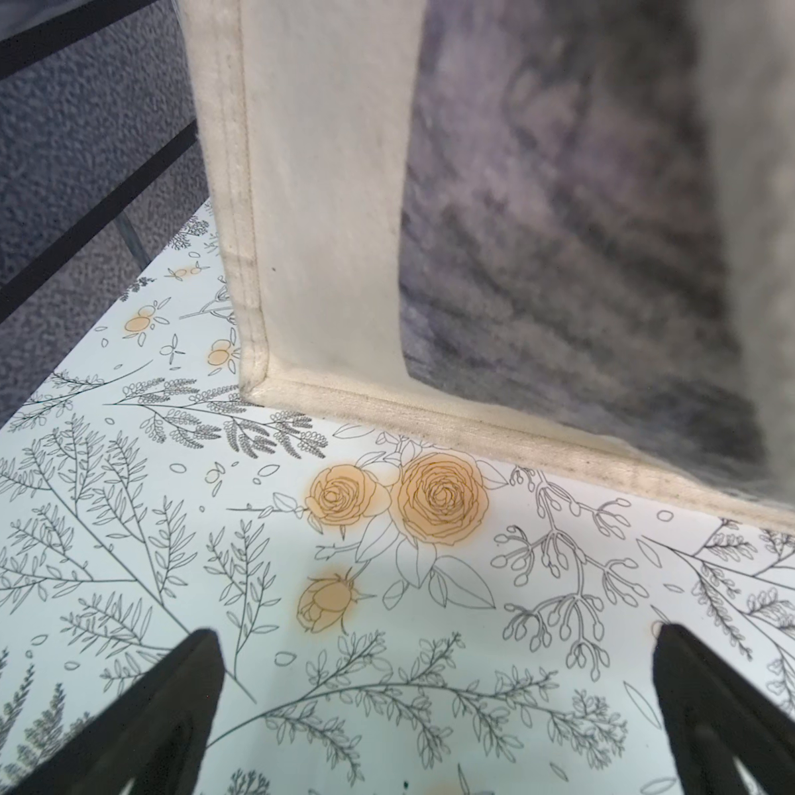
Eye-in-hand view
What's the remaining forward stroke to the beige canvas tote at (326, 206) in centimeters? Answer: 8.0
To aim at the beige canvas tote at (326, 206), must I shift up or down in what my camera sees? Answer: up
